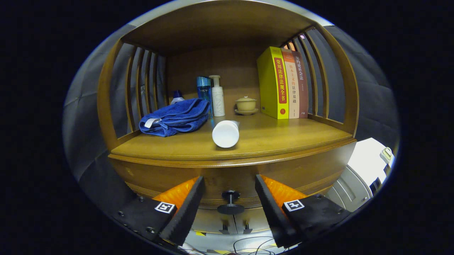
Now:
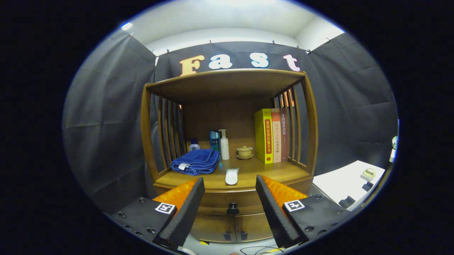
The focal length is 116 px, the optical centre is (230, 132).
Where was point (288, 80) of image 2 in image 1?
[299, 22]
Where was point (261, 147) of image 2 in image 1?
[268, 99]
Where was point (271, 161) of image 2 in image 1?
[287, 116]
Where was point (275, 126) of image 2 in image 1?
[289, 68]
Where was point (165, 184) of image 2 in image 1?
[123, 154]
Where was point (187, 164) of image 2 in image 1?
[158, 118]
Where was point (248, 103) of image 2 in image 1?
[248, 49]
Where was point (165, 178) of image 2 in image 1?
[124, 145]
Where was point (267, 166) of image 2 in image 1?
[280, 122]
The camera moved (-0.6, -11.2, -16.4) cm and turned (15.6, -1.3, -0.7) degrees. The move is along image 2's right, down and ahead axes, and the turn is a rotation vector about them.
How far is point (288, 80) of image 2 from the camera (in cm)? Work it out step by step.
Match in image 1: (299, 22)
Lens distortion: too large to triangulate
Depth ≈ 36.3 cm
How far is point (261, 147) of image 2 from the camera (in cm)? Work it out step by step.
Match in image 1: (268, 99)
Lens distortion: too large to triangulate
Depth ≈ 53.6 cm
